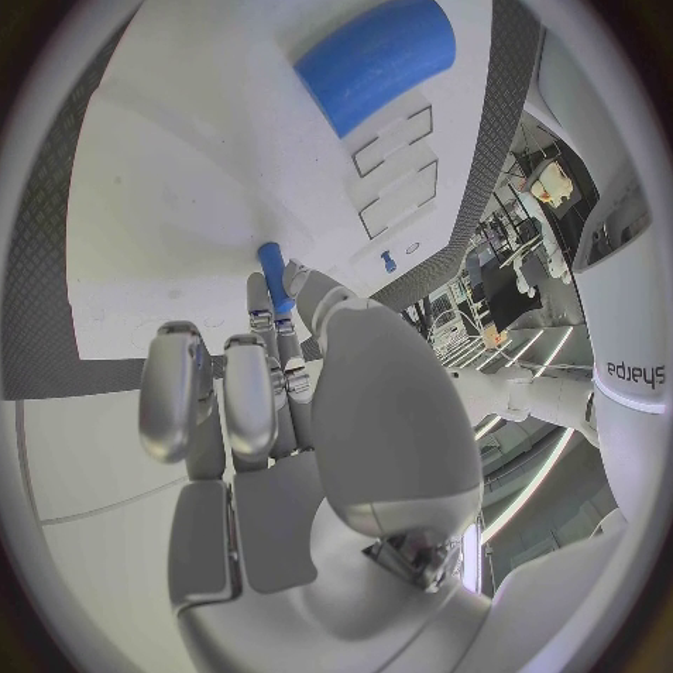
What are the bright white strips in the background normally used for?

They are normally used to light up a room.

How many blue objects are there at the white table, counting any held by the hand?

There are three blue objects.

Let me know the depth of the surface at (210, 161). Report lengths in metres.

~0.064 m

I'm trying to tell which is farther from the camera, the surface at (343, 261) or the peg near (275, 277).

the surface at (343, 261)

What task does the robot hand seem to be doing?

Handling a blue peg

